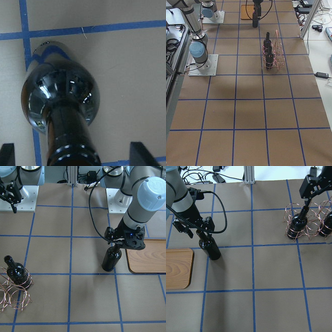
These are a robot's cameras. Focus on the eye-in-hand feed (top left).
Vertically, in the gripper's view, how far is the bottle at (58,92) from the jaws' center line? Answer in a sentence. -> Aligning the fingers with the bottle at (58,92), as seen in the wrist camera, takes a vertical move of 3.4 cm up.
How far to go forward till I'm level with the bottle at (58,92)? Answer in a sentence. -> The remaining forward travel before the fingers are even with the bottle at (58,92) is 3.2 cm.
